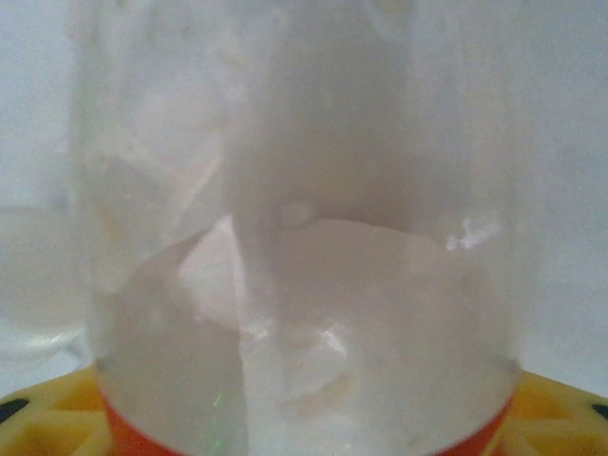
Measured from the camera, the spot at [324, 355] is 9.2 centimeters away.
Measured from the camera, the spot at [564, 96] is 8.9 centimeters away.
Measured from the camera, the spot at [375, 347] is 9.1 centimeters away.
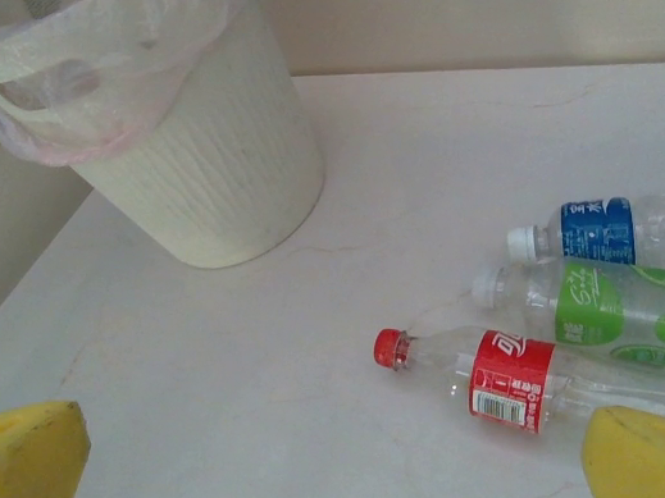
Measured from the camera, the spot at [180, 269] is 58.4 centimeters away.
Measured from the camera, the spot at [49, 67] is 32.3 centimeters away.
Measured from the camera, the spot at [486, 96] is 58.0 centimeters away.
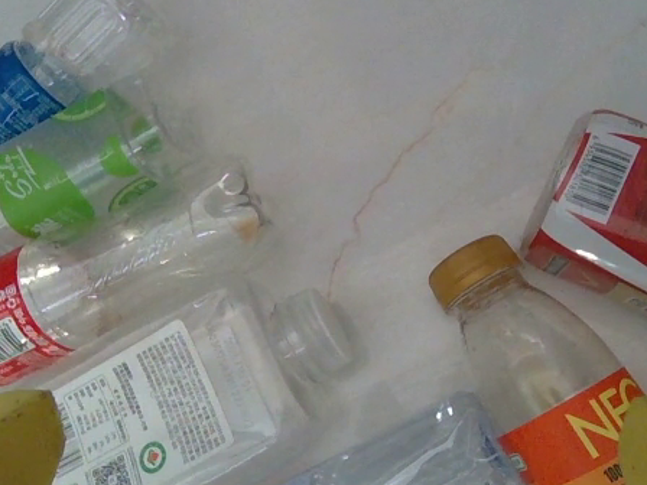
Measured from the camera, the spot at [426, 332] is 28.1 centimeters away.
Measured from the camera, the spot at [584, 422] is 20.5 centimeters away.
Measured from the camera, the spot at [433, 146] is 30.2 centimeters away.
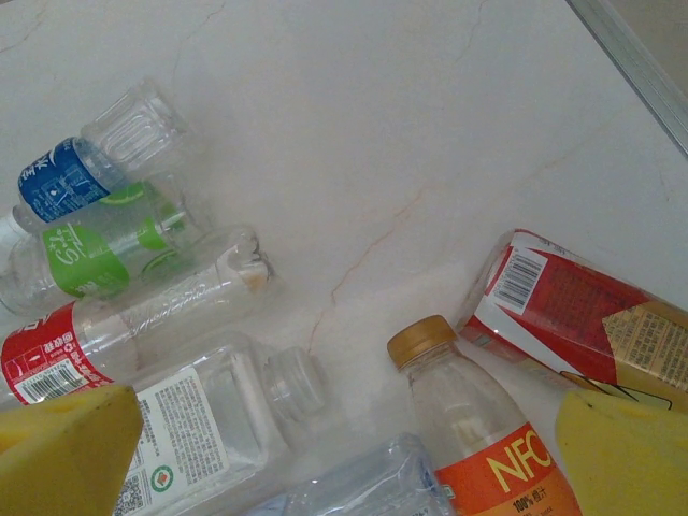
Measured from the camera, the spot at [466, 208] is 30.7 centimeters away.
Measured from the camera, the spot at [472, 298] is 23.8 centimeters away.
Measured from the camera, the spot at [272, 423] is 23.0 centimeters away.
